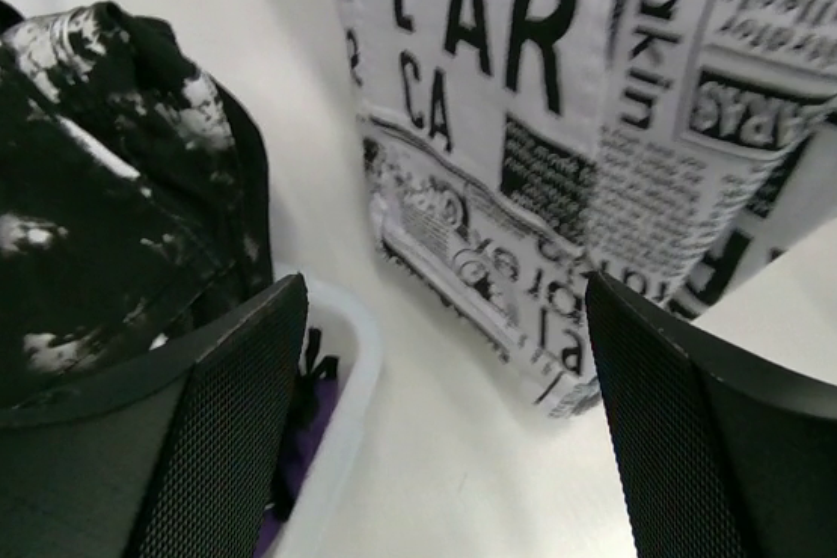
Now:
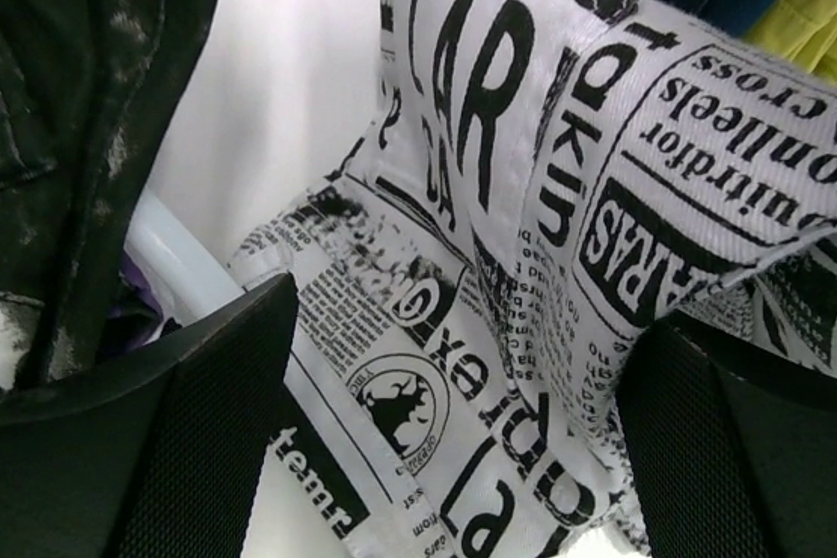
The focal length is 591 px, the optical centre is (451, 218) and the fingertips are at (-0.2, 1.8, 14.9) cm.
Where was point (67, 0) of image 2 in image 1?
[197, 179]
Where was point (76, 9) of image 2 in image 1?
[200, 180]
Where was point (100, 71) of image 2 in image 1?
[223, 208]
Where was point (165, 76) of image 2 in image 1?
[255, 196]
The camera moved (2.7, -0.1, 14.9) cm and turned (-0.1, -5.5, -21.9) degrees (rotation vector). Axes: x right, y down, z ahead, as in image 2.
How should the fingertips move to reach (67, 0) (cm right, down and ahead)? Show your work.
Match in image 1: (197, 179)
Lens distortion: small
Corrected for the turn = (197, 179) rotated by (0.1, 5.5, 21.9) degrees = (292, 101)
Disparity in x = 292 - 67 = 225 px
Pixels from centre = 292 - 451 = -159 px
Depth = (focal length · move right - pixels from centre · move ahead) / disparity = (591 · 2.7 - (-159) · 14.9) / 225 = (1595.7 - (-2369.1)) / 225 = 3964.8 / 225 = 17.6 cm
Right of the camera ≈ -11.6 cm
Down from the camera ≈ -6.6 cm
Offset = (right, down, depth) - fingertips = (-11.6, -6.6, 17.6) - (-0.2, 1.8, 14.9) = (-11.4, -8.4, 2.7) cm
Is that point where the fingertips would close? no
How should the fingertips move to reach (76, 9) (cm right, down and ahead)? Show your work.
Match in image 1: (200, 180)
Lens distortion: small
Corrected for the turn = (200, 180) rotated by (0.1, 5.5, 21.9) degrees = (294, 103)
Disparity in x = 294 - 76 = 218 px
Pixels from centre = 294 - 451 = -157 px
Depth = (focal length · move right - pixels from centre · move ahead) / disparity = (591 · 2.7 - (-157) · 14.9) / 218 = (1595.7 - (-2339.3)) / 218 = 3935 / 218 = 18.1 cm
Right of the camera ≈ -11.7 cm
Down from the camera ≈ -6.5 cm
Offset = (right, down, depth) - fingertips = (-11.7, -6.5, 18.1) - (-0.2, 1.8, 14.9) = (-11.5, -8.3, 3.2) cm
Is that point where the fingertips would close? no
